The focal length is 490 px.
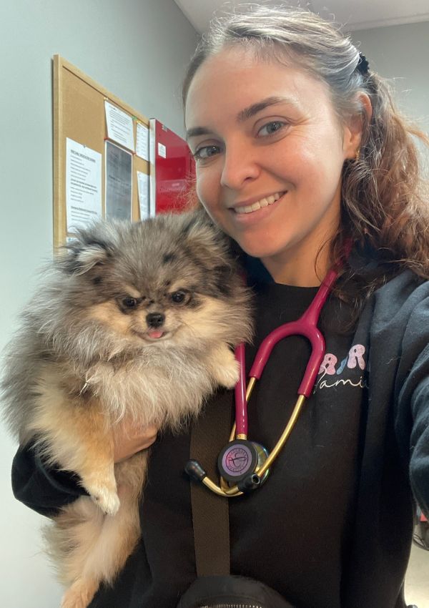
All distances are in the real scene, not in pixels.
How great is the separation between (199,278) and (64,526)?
2.57 feet

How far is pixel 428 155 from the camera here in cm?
146

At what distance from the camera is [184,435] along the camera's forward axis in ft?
3.64

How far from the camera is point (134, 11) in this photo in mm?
2854

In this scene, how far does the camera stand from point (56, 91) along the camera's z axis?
212 cm

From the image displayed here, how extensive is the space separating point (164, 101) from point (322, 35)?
7.51ft

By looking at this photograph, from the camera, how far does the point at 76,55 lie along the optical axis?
2297 millimetres

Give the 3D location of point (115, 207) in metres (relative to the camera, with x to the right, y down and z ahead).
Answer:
(-0.54, -0.52, 2.67)

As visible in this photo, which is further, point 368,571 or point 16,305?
point 16,305

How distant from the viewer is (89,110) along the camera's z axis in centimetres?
237

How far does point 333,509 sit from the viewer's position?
886mm

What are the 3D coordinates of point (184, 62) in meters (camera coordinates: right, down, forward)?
(-0.22, -1.76, 3.59)

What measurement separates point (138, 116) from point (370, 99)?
192 cm

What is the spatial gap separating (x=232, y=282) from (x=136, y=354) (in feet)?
1.05

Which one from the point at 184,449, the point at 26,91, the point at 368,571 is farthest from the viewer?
the point at 26,91

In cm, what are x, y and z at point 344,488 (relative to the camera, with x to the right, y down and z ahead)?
(24, 33, 89)

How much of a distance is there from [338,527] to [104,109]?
2266 millimetres

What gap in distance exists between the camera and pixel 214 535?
0.94m

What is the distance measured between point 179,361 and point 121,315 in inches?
7.5

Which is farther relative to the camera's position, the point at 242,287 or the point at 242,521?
the point at 242,287

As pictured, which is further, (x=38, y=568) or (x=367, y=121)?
(x=38, y=568)

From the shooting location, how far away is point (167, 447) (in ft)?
3.61

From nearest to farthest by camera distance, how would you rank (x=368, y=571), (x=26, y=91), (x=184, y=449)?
(x=368, y=571)
(x=184, y=449)
(x=26, y=91)
